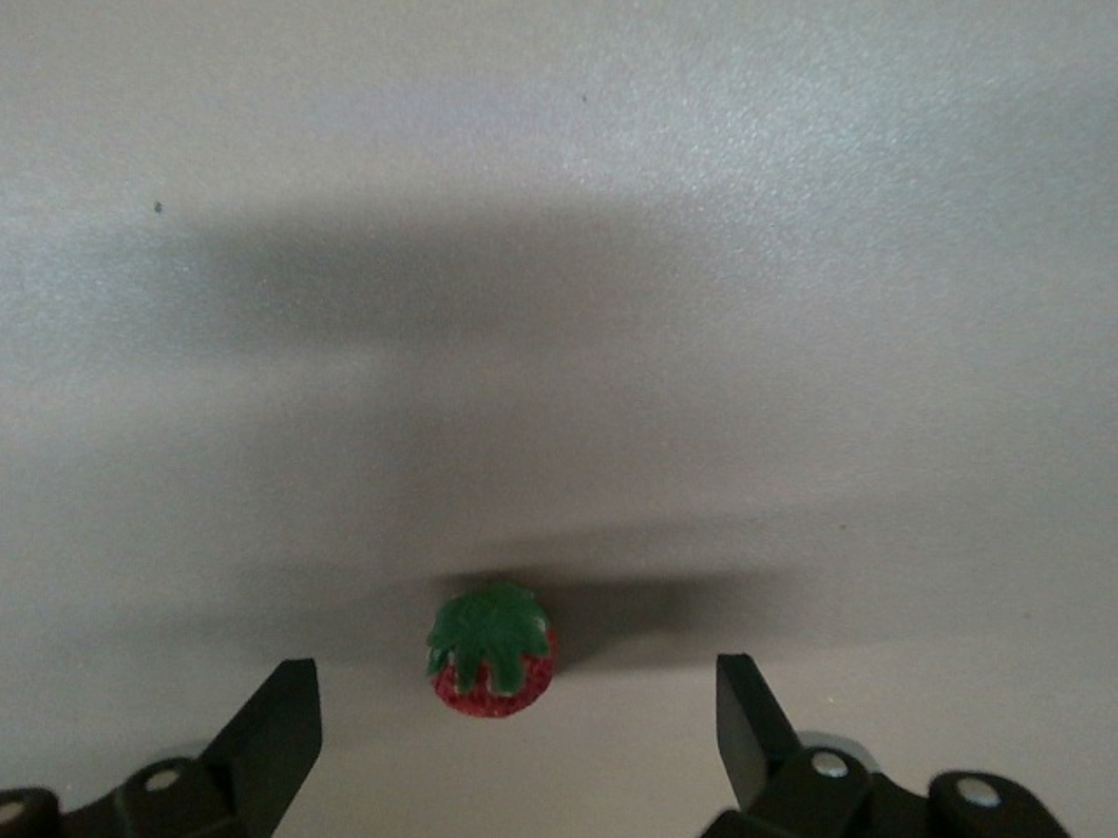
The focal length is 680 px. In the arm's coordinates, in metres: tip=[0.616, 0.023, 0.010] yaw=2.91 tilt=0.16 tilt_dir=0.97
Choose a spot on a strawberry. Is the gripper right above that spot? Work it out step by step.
Strawberry: pixel (491, 659)
Spot straight below the gripper: (518, 667)
Offset right in the image: about -0.005 m
Offset up in the image: about 0.006 m
Image right, in the arm's axes = (cos(yaw), sin(yaw)) = (cos(2.91), sin(2.91)) = (-0.973, 0.230)
Image up, in the arm's axes = (-sin(yaw), cos(yaw)) = (-0.230, -0.973)
Move = offset right * image right + offset up * image up = -0.005 * (-0.973, 0.230) + 0.006 * (-0.230, -0.973) = (0.003, -0.007) m
Target = tip + move = (0.616, 0.023) + (0.003, -0.007) = (0.619, 0.016) m
Length of the move = sqrt(0.003^2 + (-0.007)^2) = 0.008 m
Lined up (within 0.02 m)? 0.008 < 0.02, so yes
